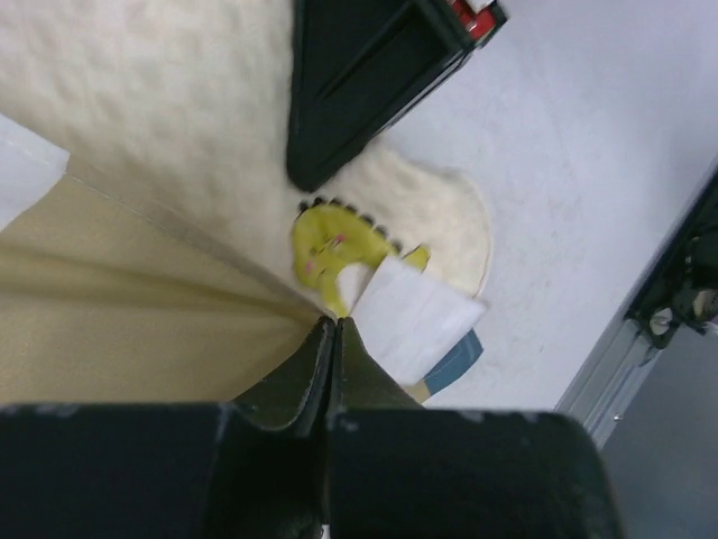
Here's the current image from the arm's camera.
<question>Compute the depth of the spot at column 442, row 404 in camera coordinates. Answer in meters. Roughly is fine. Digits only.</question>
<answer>0.34</answer>
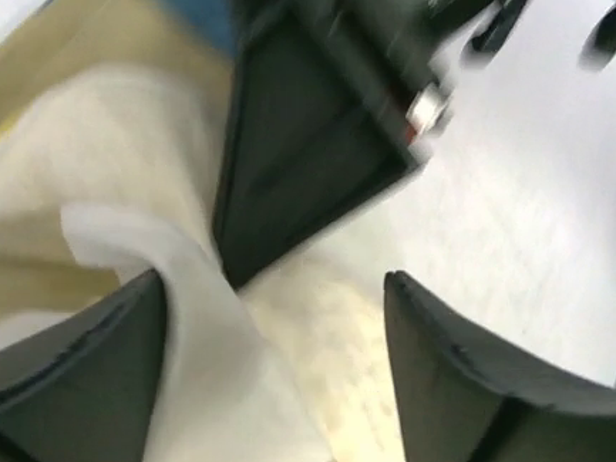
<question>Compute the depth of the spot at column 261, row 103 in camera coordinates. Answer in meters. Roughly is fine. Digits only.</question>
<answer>0.17</answer>
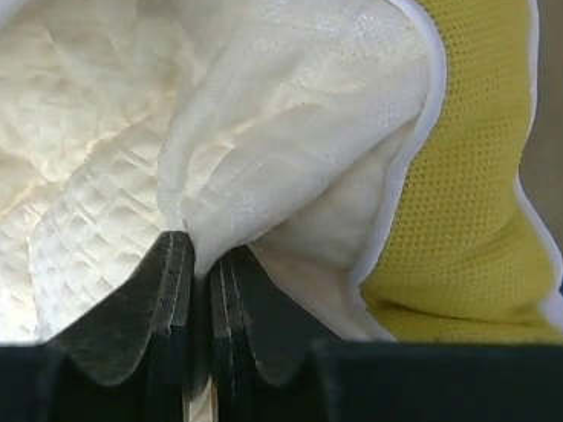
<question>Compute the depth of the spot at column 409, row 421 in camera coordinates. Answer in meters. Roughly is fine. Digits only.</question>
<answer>0.03</answer>
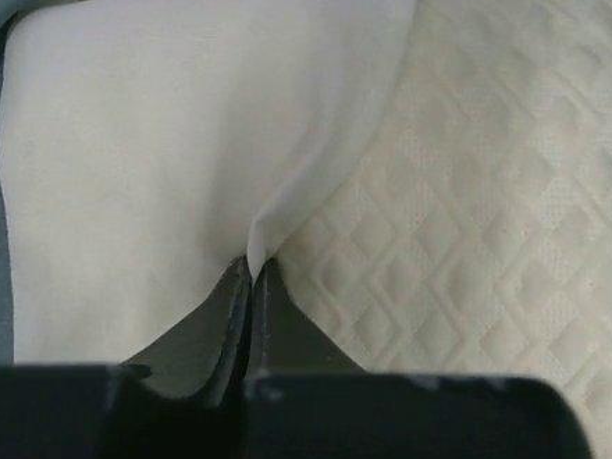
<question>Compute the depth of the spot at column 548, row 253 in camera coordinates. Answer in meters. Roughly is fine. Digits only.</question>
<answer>0.16</answer>
